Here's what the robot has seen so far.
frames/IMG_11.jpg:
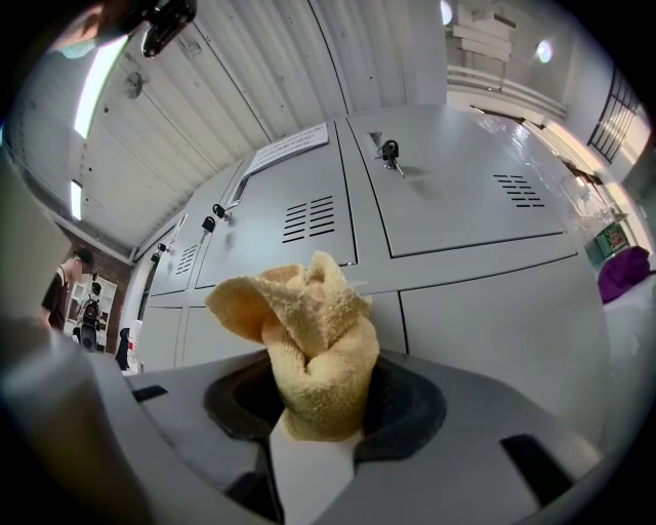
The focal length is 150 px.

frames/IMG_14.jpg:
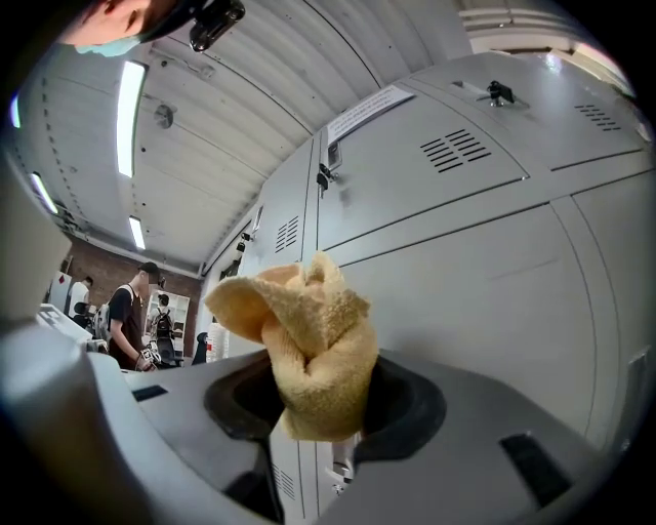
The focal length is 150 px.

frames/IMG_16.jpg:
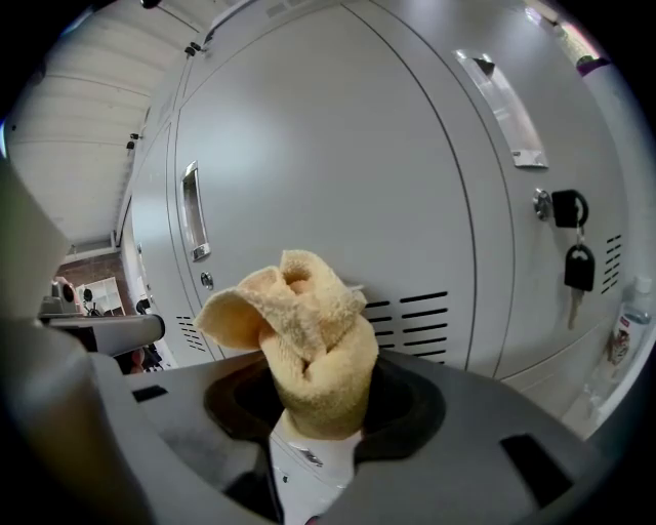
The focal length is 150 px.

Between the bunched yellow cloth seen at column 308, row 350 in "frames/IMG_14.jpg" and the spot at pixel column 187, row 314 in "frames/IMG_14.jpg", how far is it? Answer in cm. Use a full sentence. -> The spot at pixel column 187, row 314 in "frames/IMG_14.jpg" and the bunched yellow cloth seen at column 308, row 350 in "frames/IMG_14.jpg" are 471.3 centimetres apart.
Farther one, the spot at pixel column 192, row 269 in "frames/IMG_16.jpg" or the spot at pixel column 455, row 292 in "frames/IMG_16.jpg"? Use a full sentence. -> Of the two, the spot at pixel column 192, row 269 in "frames/IMG_16.jpg" and the spot at pixel column 455, row 292 in "frames/IMG_16.jpg", the farther is the spot at pixel column 192, row 269 in "frames/IMG_16.jpg".
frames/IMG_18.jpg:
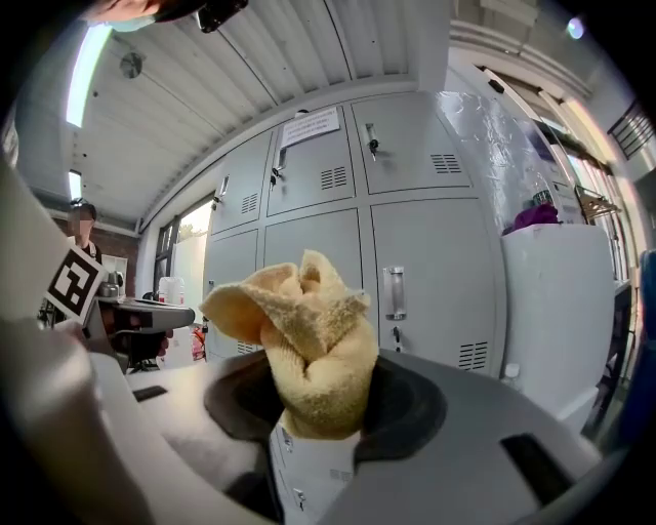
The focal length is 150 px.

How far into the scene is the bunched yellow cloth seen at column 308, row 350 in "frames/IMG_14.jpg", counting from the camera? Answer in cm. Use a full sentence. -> The bunched yellow cloth seen at column 308, row 350 in "frames/IMG_14.jpg" has a depth from the camera of 6.8 centimetres.
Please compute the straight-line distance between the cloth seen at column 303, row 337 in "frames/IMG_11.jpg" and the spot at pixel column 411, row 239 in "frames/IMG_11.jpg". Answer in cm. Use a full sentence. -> The distance separating the cloth seen at column 303, row 337 in "frames/IMG_11.jpg" and the spot at pixel column 411, row 239 in "frames/IMG_11.jpg" is roughly 12.5 centimetres.
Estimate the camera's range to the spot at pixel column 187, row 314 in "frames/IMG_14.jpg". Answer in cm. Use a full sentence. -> The photo places the spot at pixel column 187, row 314 in "frames/IMG_14.jpg" at a depth of 301.4 centimetres.
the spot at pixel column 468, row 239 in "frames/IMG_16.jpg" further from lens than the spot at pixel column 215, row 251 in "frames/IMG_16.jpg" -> no
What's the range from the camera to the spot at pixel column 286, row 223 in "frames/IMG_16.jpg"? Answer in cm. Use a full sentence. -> The distance between the lens and the spot at pixel column 286, row 223 in "frames/IMG_16.jpg" is 9.9 centimetres.
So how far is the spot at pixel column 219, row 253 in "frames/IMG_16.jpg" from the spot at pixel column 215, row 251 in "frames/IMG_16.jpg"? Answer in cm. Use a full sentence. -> The spot at pixel column 219, row 253 in "frames/IMG_16.jpg" and the spot at pixel column 215, row 251 in "frames/IMG_16.jpg" sit about 0.6 centimetres from each other.
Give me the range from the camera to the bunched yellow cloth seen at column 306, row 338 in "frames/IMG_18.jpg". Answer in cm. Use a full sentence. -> Seen from the camera, the bunched yellow cloth seen at column 306, row 338 in "frames/IMG_18.jpg" lies at a depth of 6.4 centimetres.
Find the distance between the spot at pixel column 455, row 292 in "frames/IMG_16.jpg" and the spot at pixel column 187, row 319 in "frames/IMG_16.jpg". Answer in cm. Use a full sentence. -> Measured point to point, the spot at pixel column 455, row 292 in "frames/IMG_16.jpg" and the spot at pixel column 187, row 319 in "frames/IMG_16.jpg" are 30.7 centimetres apart.
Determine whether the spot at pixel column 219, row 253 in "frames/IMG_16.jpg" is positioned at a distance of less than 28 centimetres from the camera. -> yes
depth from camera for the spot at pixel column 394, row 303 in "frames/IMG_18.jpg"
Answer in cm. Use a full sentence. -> Along the camera's viewing axis, the spot at pixel column 394, row 303 in "frames/IMG_18.jpg" is 29.4 centimetres out.
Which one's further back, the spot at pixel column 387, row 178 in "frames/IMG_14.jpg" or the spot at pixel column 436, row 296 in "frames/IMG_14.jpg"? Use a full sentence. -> Between the spot at pixel column 387, row 178 in "frames/IMG_14.jpg" and the spot at pixel column 436, row 296 in "frames/IMG_14.jpg", the more distant from the lens is the spot at pixel column 387, row 178 in "frames/IMG_14.jpg".
